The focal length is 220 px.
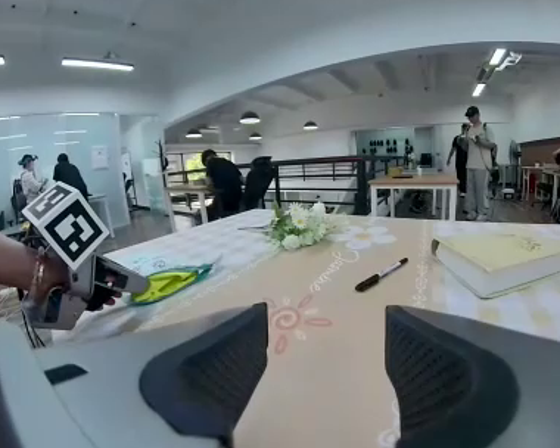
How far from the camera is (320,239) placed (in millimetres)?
558

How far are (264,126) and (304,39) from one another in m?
2.70

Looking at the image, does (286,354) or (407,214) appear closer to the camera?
(286,354)

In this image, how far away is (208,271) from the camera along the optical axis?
0.44 meters

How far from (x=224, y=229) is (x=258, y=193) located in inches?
67.29

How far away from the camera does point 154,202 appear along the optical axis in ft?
15.44

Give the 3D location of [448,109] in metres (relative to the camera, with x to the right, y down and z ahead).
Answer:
(3.284, -2.239, 3.236)

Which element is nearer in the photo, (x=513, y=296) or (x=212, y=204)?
(x=513, y=296)

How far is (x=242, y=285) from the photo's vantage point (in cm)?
38.8

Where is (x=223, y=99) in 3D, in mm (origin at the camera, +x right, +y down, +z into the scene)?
(-928, -1868, 3108)

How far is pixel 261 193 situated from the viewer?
2.45m

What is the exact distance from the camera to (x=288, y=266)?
0.44 meters

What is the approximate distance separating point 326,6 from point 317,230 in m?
2.77

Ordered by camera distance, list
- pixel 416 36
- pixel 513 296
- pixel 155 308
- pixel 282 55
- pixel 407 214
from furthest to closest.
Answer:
pixel 407 214 → pixel 282 55 → pixel 416 36 → pixel 155 308 → pixel 513 296

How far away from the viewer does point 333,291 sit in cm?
33.3

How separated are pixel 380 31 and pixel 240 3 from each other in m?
2.22

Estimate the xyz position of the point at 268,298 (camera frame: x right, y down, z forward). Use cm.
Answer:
(-1.9, 11.4, 34.1)

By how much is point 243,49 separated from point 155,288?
3.44 m

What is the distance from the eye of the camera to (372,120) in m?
4.05

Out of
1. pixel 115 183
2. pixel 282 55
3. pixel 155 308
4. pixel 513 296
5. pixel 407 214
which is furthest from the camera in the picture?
pixel 115 183

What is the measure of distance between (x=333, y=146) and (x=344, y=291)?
4263mm

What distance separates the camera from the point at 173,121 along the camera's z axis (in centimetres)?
404.9

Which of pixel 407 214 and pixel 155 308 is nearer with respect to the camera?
pixel 155 308
